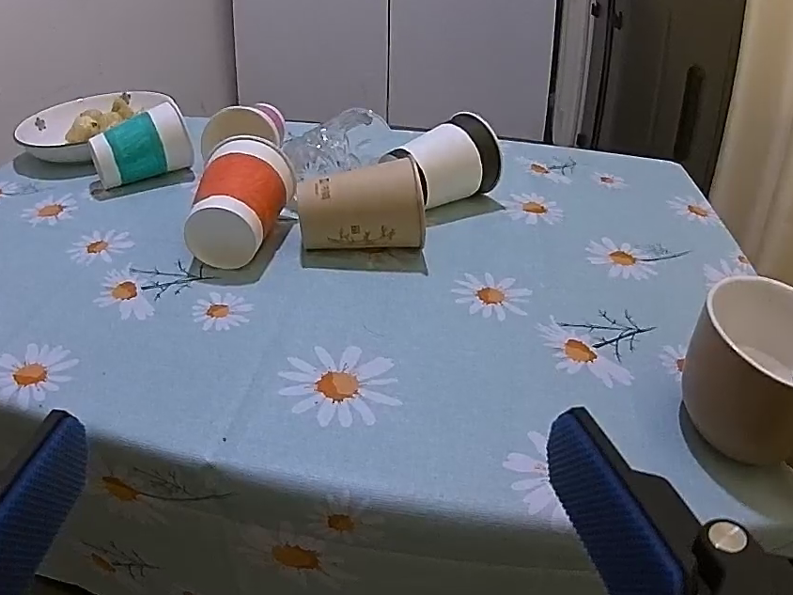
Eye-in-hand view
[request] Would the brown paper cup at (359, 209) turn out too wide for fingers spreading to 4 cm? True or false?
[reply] True
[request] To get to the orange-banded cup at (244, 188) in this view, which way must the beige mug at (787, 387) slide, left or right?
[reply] Left
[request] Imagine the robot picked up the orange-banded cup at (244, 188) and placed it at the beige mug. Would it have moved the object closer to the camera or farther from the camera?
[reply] Closer
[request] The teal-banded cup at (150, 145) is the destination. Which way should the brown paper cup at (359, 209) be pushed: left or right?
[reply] Left
